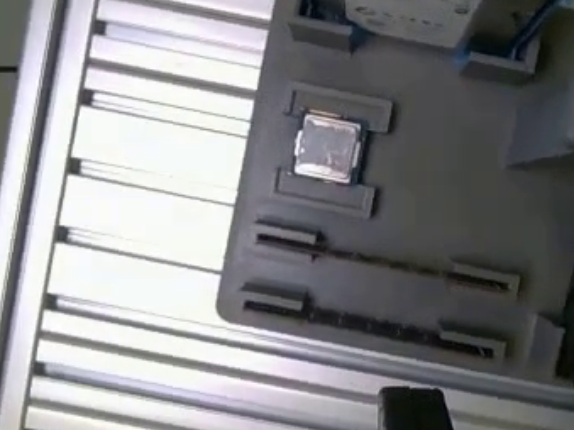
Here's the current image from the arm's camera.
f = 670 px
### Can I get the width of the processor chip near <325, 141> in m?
0.035 meters

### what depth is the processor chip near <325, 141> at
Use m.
0.354 meters

